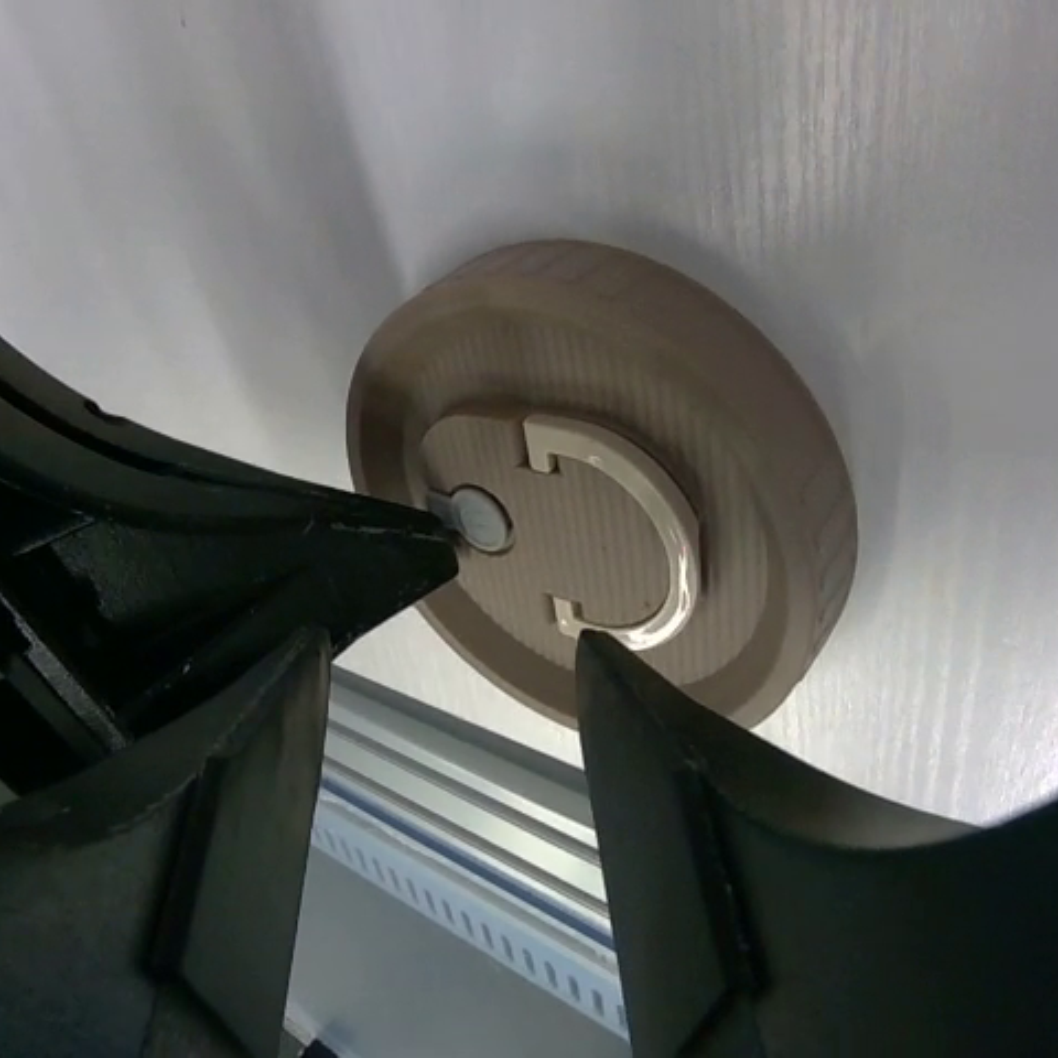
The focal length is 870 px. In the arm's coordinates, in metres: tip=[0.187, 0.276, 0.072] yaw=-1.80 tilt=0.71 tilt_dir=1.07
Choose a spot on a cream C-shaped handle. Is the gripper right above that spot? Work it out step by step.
Cream C-shaped handle: at (552, 439)
Where the gripper would land: (594, 521)
Gap right in the picture ~ -0.010 m
Gap up in the picture ~ 0.017 m
Picture right, in the arm's axes = (cos(yaw), sin(yaw)) = (cos(-1.80), sin(-1.80)) = (-0.227, -0.974)
Picture up, in the arm's axes = (-sin(yaw), cos(yaw)) = (0.974, -0.227)
Move = gap right * picture right + gap up * picture up = -0.010 * (-0.227, -0.974) + 0.017 * (0.974, -0.227) = (0.019, 0.006) m
New position = tip + move = (0.187, 0.276) + (0.019, 0.006) = (0.206, 0.282) m
Length of the move = sqrt(0.019**2 + 0.006**2) = 0.01992 m
Lined up (within 0.02 m)? 0.01992 < 0.02, so yes
